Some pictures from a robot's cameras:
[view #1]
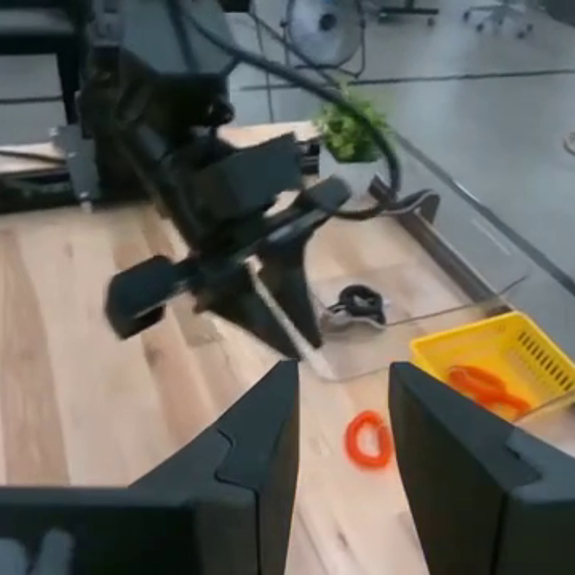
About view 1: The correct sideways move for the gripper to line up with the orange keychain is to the right.
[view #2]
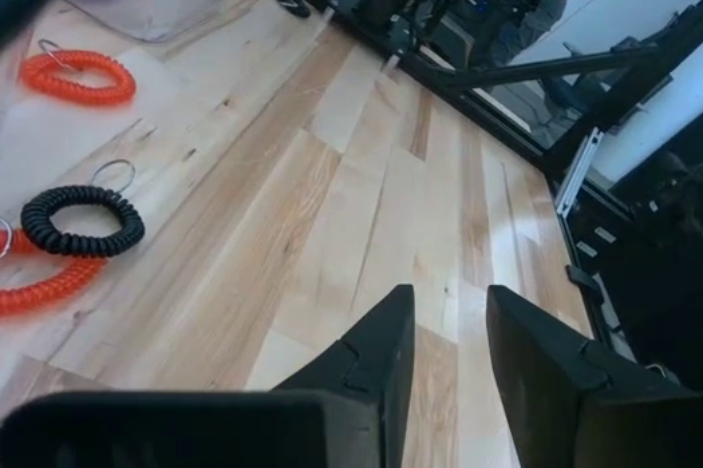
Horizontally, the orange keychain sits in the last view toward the left.
